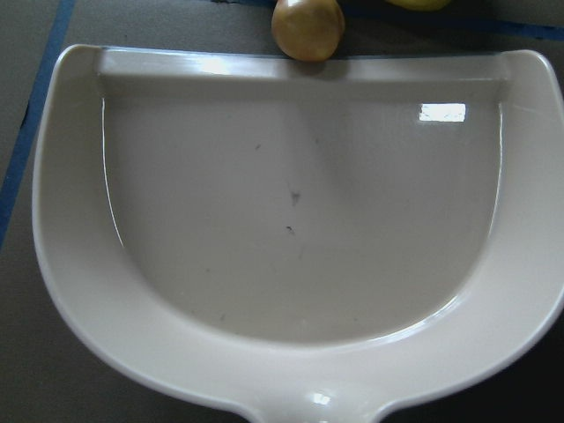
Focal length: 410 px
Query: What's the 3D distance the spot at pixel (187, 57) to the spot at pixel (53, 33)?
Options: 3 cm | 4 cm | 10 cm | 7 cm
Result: 10 cm
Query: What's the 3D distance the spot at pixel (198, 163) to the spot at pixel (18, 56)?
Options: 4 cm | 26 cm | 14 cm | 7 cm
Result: 14 cm
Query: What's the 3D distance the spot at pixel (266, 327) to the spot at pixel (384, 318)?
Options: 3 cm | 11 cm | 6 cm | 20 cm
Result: 6 cm
